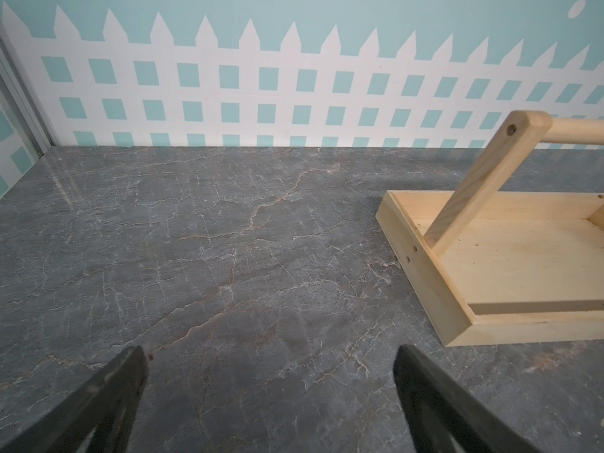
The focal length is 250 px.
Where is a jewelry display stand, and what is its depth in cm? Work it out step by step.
Pixel: (546, 329)
Opposite edges: (499, 127), (499, 344)
Span in pixels = 344 - 127 = 217 px
True span ≈ 15.8 cm
Depth = focal length * true span / span in pixels = 250 * 15.8 / 217 = 18.2 cm
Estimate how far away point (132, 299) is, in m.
0.217
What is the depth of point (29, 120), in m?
0.367
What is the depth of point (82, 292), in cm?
21.8
